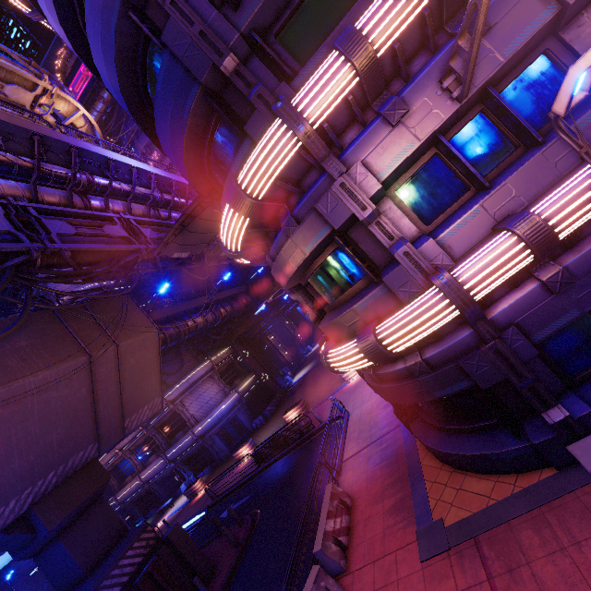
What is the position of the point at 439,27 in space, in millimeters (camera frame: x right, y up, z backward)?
(2825, 5277, -5812)

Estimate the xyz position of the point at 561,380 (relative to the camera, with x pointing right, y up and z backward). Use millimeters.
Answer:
(5948, -1907, -6598)

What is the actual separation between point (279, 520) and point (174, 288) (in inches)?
1124

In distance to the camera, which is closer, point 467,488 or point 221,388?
point 467,488

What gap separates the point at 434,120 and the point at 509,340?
4.77m

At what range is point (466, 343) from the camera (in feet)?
21.3

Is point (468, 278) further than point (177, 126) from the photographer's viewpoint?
No

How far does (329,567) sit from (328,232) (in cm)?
910

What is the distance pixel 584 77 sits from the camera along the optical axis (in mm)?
3889

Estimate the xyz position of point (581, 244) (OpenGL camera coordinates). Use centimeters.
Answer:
(559, 100, -578)

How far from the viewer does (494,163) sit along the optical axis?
6449 millimetres

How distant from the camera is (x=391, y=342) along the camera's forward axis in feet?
20.9

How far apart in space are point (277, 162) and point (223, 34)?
11.0ft

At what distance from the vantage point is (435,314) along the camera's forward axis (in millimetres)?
5801

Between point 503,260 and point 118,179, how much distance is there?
17.2 metres

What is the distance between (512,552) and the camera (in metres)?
5.64

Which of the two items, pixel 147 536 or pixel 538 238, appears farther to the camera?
pixel 147 536

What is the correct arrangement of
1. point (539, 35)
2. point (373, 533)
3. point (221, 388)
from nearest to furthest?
point (539, 35) < point (373, 533) < point (221, 388)

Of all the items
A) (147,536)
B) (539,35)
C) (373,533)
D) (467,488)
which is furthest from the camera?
(147,536)

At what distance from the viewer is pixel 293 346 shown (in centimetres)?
5116

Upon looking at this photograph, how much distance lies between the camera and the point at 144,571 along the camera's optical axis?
38.6 ft

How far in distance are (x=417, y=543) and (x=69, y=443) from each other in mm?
13386

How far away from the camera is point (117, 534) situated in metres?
12.6
